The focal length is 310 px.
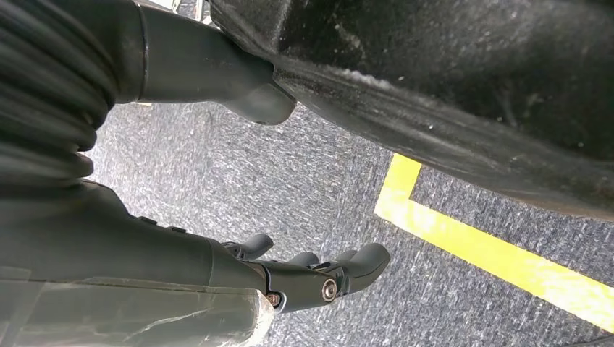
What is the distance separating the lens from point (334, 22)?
6.5 cm

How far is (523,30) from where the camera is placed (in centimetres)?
5.0

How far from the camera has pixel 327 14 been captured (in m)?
0.066
